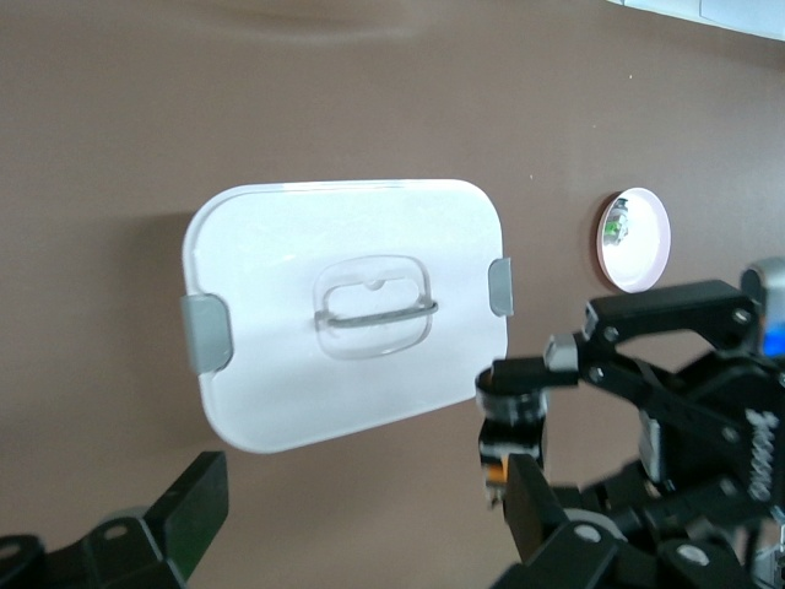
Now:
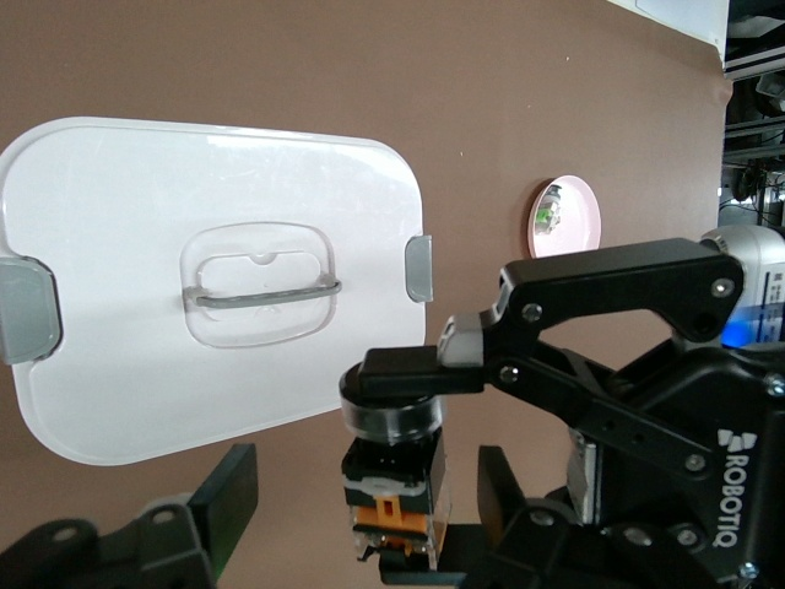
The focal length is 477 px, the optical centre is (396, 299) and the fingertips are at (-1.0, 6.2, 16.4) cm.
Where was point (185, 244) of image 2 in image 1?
[316, 277]
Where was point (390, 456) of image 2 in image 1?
[512, 433]
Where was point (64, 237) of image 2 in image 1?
[233, 277]
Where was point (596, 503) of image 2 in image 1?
[661, 464]
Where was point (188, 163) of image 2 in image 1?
[317, 214]
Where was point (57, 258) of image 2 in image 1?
[229, 293]
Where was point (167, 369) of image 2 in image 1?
[305, 377]
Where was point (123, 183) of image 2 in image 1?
[272, 233]
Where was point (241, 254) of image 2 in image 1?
[357, 283]
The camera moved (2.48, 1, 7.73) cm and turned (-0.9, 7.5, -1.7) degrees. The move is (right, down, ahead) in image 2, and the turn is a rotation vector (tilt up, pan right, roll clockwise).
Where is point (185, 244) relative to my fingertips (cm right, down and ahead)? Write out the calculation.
Same point in image 1: (316, 277)
Lens distortion: small
Corrected for the turn = (316, 277) rotated by (0.9, -7.5, 1.7) degrees = (251, 265)
Disparity in x = 251 − 185 = 66 px
Pixels from centre = 251 − 396 = -145 px
Depth = (focal length × move right − pixels from centre × move ahead) / disparity = (477 × 2.48 − (-145) × 7.73) / 66 = (1182.96 − (-1120.85)) / 66 = 2303.81 / 66 = 34.9 cm
Right of the camera = (x − centre x) × depth / focal length = (185 − 396) × 34.9 / 477 = -15.4 cm
Down from the camera = (y − centre y) × depth / focal length = (244 − 299) × 34.9 / 477 = -4.0 cm
From the fingertips = (right, down, depth) − fingertips = (-15.4, -4.0, 34.9) − (-1.0, 6.2, 16.4) = (-14.4, -10.2, 18.5) cm
If I closed now, would that point be between the fingertips? no
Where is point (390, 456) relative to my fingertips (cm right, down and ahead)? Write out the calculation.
Same point in image 1: (512, 433)
Lens distortion: small
Corrected for the turn = (512, 433) rotated by (0.9, -7.5, 1.7) degrees = (443, 424)
Disparity in x = 443 − 390 = 53 px
Pixels from centre = 443 − 396 = 47 px
Depth = (focal length × move right − pixels from centre × move ahead) / disparity = (477 × 2.48 − 47 × 7.73) / 53 = (1182.96 − 363.31) / 53 = 819.65 / 53 = 15.5 cm
Right of the camera = (x − centre x) × depth / focal length = (390 − 396) × 15.5 / 477 = -0.2 cm
Down from the camera = (y − centre y) × depth / focal length = (456 − 299) × 15.5 / 477 = 5.1 cm
From the fingertips = (right, down, depth) − fingertips = (-0.2, 5.1, 15.5) − (-1.0, 6.2, 16.4) = (0.8, -1.1, -0.9) cm
If I closed now, would that point be between the fingertips? maybe
